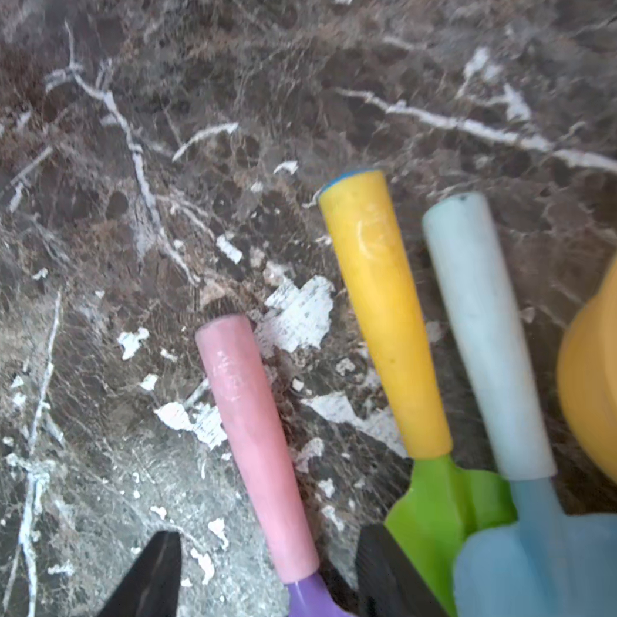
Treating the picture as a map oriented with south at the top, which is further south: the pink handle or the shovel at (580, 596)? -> the pink handle
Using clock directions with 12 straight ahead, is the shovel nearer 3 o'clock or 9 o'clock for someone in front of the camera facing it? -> 9 o'clock
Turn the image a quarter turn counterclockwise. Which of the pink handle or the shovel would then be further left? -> the pink handle
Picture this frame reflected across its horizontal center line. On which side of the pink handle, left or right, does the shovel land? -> right
